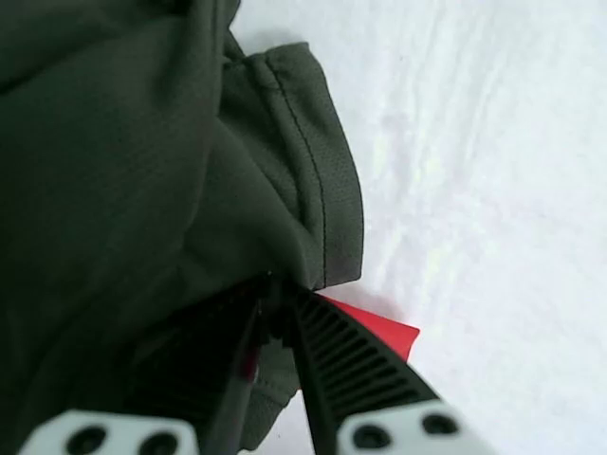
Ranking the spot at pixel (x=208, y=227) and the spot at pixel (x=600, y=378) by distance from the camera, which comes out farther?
The spot at pixel (x=600, y=378)
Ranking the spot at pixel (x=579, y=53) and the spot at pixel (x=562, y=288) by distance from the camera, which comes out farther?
The spot at pixel (x=562, y=288)
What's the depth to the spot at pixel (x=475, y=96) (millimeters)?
139 millimeters
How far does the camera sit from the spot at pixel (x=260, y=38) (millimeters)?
131 millimeters
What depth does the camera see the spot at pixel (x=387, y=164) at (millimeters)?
147 millimeters
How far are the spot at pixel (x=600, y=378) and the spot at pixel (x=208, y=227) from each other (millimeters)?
177 millimeters
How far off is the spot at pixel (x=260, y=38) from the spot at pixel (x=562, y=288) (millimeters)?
144 millimeters
